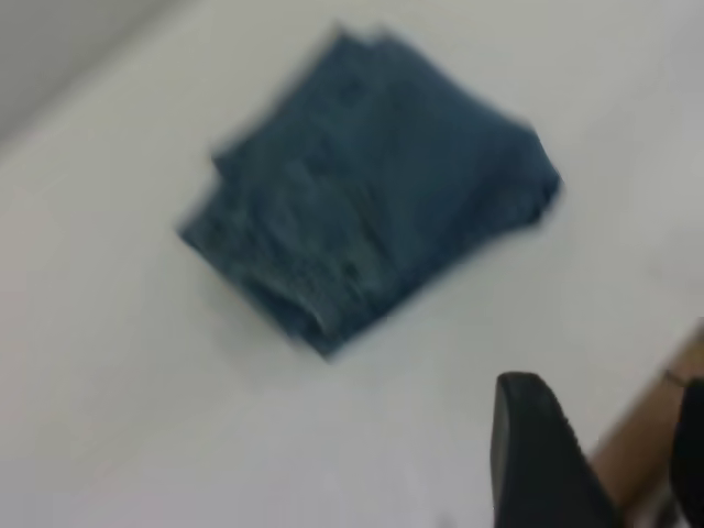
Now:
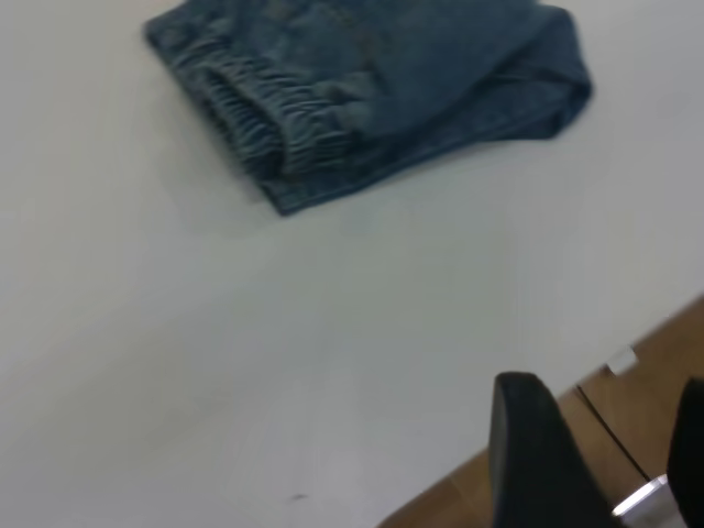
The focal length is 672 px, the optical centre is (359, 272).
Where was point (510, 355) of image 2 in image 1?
hidden
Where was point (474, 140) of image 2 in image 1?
[471, 251]
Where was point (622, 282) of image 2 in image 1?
[631, 342]
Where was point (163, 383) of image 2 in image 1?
out of view
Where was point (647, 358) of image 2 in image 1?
[670, 405]
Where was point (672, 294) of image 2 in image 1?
[677, 340]
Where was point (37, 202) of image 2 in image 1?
[137, 420]
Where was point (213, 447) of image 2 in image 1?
out of view
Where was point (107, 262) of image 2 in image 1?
[206, 455]
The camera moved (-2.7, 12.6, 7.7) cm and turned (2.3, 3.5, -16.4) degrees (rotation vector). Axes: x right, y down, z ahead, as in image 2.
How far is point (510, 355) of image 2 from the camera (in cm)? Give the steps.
Match in image 1: hidden, so can't triangulate
Estimated depth ≈ 44.6 cm
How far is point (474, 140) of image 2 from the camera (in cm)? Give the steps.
Match in image 1: (471, 251)
Lens distortion: small
Corrected for the turn = (471, 251) rotated by (-2.3, -3.5, 16.4) degrees = (427, 304)
Shift in y = 304 - 140 = 164 px
Pixels from centre = 304 - 272 = 32 px
Depth = (focal length · move down - pixels from centre · move ahead) / shift = (672 · 12.6 - 32 · 7.7) / 164 = (8467.2 - 246.4) / 164 = 8220.8 / 164 = 50.1 cm
